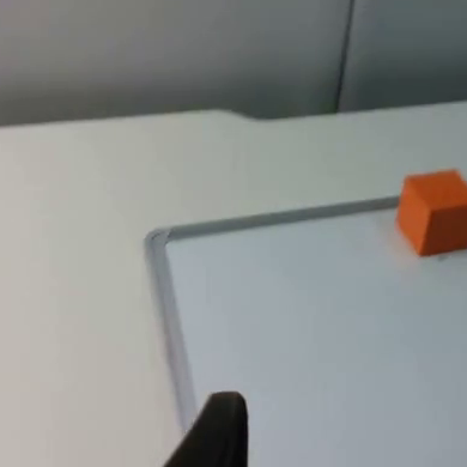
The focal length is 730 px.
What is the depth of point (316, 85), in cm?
84.9
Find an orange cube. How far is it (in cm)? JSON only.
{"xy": [441, 213], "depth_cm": 59.6}
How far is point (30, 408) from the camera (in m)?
0.503
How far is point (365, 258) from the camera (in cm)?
62.6
